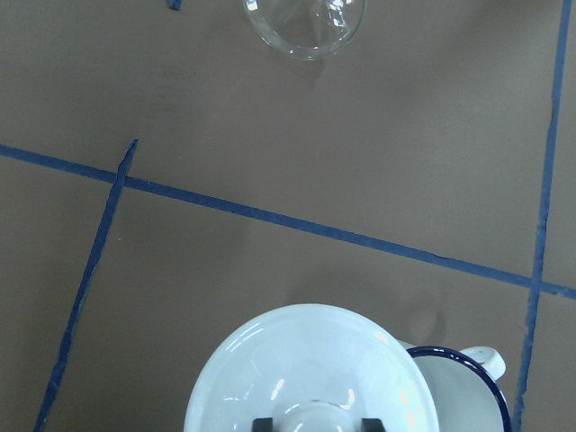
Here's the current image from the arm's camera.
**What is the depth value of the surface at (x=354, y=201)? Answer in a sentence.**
It's about 15.4 in away.

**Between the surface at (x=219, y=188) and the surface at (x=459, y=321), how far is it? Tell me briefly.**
9.9 in or so.

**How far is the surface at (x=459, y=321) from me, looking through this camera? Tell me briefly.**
Somewhere near 15.0 in.

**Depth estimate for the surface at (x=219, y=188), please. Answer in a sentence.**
I'd say 15.0 in.

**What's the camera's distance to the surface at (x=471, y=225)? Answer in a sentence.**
The camera is 15.6 in from the surface at (x=471, y=225).

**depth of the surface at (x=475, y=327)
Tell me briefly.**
Around 15.1 in.

